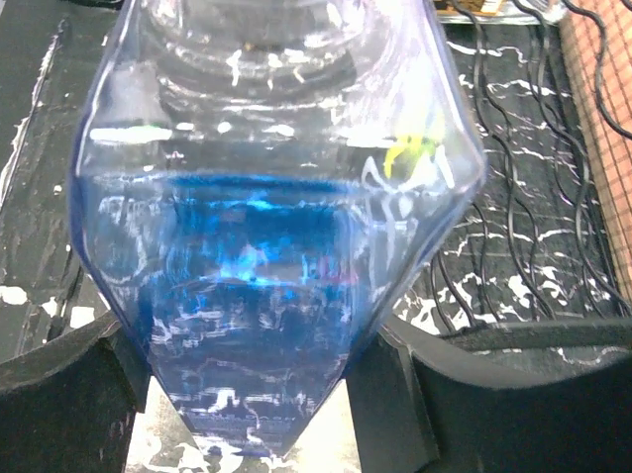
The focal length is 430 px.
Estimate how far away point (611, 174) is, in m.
0.360
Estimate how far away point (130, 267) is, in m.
0.069
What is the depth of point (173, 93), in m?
0.065
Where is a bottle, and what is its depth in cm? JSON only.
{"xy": [279, 166], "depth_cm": 5.9}
